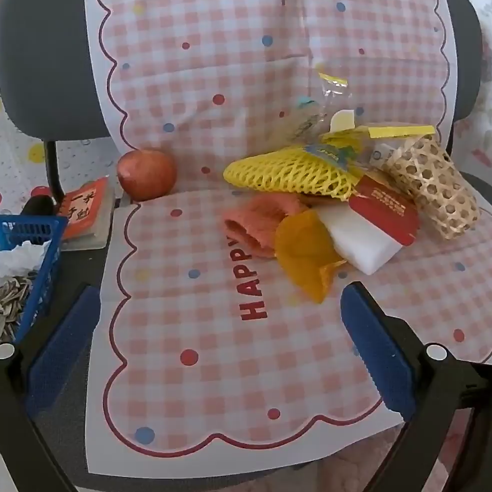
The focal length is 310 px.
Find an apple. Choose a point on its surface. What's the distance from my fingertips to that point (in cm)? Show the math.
Where the fingertips would meet: pixel (217, 282), depth ≈ 13.1 cm
Apple: pixel (147, 174), depth ≈ 39.8 cm
Ahead = object depth - fingertip depth = 39.8 - 13.1 = 26.7 cm
Right of the fingertips ≈ -9.2 cm
Down from the fingertips ≈ -7.1 cm
Straight-line distance = sqrt(ahead^2 + right^2 + down^2) = sqrt(26.7^2 + (-9.2)^2 + (-7.1)^2) = 29.1 cm
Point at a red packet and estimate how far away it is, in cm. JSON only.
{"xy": [387, 211], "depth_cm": 27.1}
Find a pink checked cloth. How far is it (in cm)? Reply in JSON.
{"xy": [266, 361], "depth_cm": 22.5}
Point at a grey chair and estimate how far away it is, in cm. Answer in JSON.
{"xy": [41, 50], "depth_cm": 32.7}
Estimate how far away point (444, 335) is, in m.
0.22
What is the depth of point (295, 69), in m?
0.38
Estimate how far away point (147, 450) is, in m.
0.17
